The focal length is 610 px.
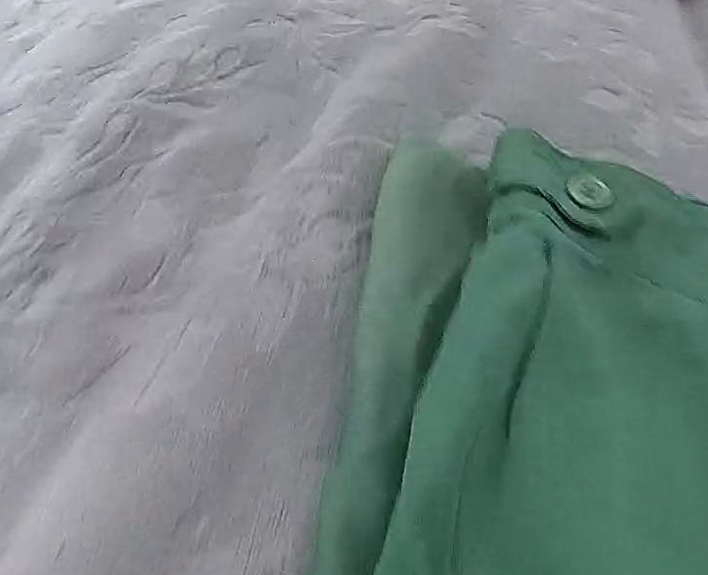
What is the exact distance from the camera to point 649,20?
0.39m

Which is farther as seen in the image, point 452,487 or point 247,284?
point 247,284

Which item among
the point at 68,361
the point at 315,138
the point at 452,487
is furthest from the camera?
the point at 315,138

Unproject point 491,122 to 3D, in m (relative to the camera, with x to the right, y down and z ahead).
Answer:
(0.061, -0.079, 0.270)

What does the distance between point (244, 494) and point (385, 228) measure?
101 mm

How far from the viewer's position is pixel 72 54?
0.949 ft

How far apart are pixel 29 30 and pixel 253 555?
33.0 cm

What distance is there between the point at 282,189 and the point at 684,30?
360mm

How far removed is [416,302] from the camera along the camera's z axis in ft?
0.61

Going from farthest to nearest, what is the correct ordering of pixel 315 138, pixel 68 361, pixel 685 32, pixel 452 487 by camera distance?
pixel 685 32 → pixel 315 138 → pixel 68 361 → pixel 452 487

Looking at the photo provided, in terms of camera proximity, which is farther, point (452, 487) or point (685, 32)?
point (685, 32)

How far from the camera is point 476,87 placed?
286mm

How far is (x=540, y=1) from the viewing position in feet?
1.20

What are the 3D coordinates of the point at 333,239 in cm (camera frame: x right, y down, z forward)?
(-0.7, -1.7, 21.7)

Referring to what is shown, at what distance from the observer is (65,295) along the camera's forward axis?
0.20 metres

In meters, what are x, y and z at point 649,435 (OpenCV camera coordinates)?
(0.089, 0.041, 0.163)

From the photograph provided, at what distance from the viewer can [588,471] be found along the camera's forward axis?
0.512ft

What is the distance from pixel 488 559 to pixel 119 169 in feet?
0.66

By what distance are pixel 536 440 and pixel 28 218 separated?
0.667ft

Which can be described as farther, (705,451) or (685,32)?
(685,32)

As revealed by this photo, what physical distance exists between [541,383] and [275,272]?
0.10 m

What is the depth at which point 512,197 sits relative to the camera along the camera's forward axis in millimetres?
199

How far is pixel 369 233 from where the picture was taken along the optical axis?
220 mm
